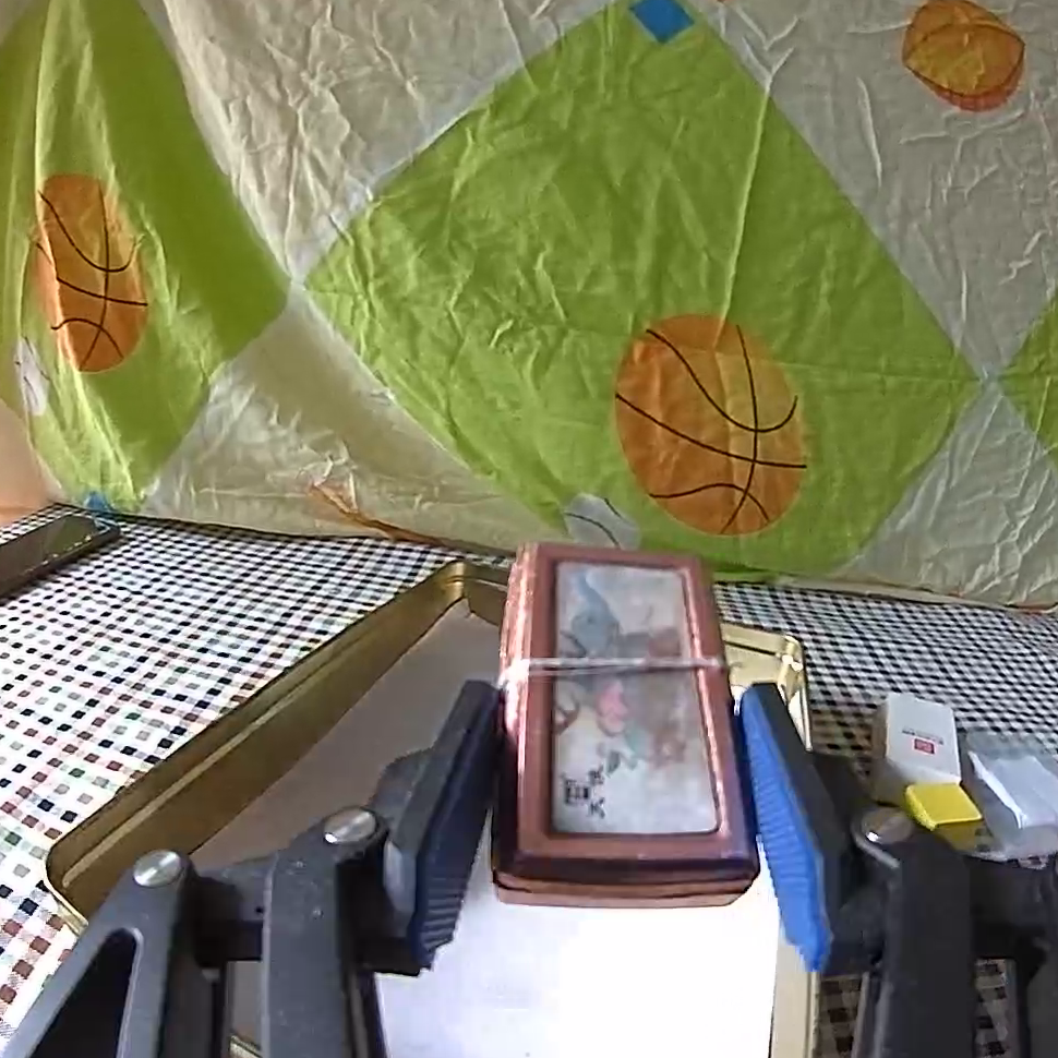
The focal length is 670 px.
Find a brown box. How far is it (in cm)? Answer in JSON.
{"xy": [623, 806], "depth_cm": 9.9}
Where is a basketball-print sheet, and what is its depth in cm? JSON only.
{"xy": [495, 166], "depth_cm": 40.2}
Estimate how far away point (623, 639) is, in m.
0.123
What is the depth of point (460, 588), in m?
0.369
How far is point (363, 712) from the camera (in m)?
0.275
